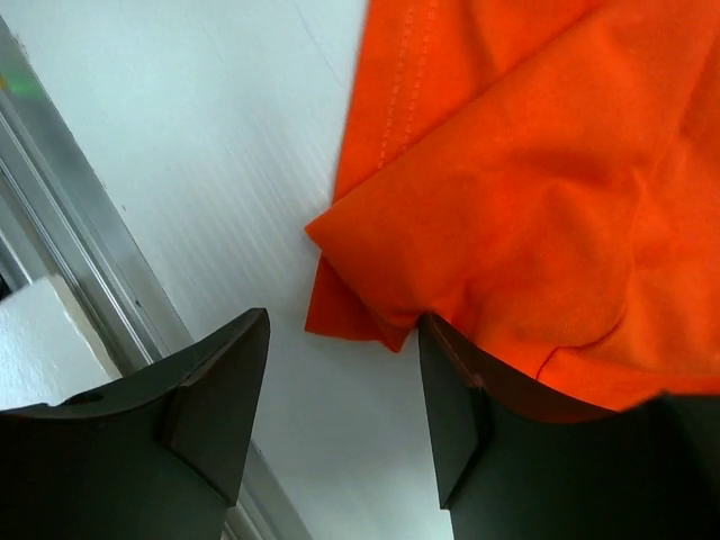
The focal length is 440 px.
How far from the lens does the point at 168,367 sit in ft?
0.32

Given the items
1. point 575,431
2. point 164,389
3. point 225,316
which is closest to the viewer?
point 575,431

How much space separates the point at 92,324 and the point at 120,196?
0.05 meters

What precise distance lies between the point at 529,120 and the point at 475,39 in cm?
3.1

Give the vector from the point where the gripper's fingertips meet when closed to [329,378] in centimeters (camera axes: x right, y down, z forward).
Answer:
(-0.5, 2.0, 1.0)

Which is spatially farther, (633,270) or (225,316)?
(225,316)

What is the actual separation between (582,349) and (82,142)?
18.6 centimetres

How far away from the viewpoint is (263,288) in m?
0.16

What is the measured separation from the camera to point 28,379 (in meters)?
0.17

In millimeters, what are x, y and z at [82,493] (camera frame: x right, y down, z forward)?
(-37, 29, 57)

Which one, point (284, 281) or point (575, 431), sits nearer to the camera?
point (575, 431)

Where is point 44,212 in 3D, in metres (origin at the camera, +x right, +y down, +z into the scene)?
(-0.117, -0.024, 0.162)

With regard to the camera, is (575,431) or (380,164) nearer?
(575,431)

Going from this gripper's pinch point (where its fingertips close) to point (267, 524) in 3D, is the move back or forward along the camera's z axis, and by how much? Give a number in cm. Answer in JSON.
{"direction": "forward", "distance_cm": 2.3}

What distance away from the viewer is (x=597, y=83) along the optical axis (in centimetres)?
13.0

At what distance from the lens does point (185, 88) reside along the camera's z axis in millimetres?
149

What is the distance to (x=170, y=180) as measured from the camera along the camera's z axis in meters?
0.15

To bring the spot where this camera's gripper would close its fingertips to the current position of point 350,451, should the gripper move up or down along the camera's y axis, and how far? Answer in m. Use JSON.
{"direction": "down", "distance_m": 0.048}

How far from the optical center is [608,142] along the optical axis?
13.0 centimetres

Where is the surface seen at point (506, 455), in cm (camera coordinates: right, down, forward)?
(2.1, 2.6, 6.4)

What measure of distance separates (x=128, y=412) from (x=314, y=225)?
9.0 centimetres

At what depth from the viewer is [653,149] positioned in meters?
0.13

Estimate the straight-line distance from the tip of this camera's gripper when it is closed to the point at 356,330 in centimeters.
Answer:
0.7

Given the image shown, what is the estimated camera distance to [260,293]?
15.7 centimetres

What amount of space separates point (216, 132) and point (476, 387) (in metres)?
0.12

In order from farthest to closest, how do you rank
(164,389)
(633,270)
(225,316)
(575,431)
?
(225,316) → (633,270) → (164,389) → (575,431)

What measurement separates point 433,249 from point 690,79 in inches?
3.52
